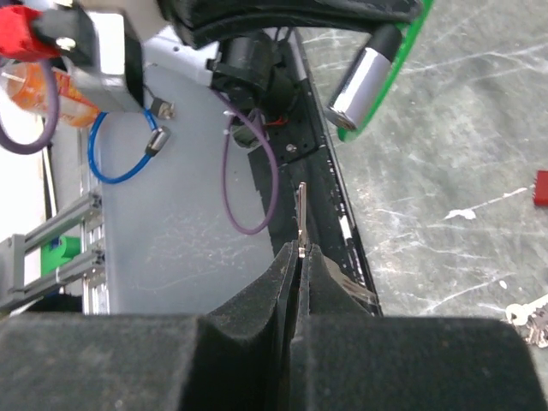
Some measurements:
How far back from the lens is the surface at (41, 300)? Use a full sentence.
The z-distance from the camera to the surface at (41, 300) is 36.1 in.
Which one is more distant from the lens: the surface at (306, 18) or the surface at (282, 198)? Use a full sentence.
In terms of distance to the camera, between the surface at (306, 18) and the surface at (282, 198) the larger belongs to the surface at (282, 198).
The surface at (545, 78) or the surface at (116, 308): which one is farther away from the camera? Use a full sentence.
When the surface at (545, 78) and the surface at (116, 308) are compared by camera distance, the farther is the surface at (116, 308).
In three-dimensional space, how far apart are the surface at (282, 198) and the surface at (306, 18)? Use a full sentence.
The straight-line distance between the surface at (282, 198) and the surface at (306, 18) is 13.5 in.
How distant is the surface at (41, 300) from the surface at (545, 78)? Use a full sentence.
The distance from the surface at (545, 78) to the surface at (41, 300) is 41.4 in.
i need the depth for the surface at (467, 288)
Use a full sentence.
The camera is separated from the surface at (467, 288) by 14.6 in.
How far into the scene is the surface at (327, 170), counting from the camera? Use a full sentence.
The surface at (327, 170) lies at roughly 19.6 in from the camera.
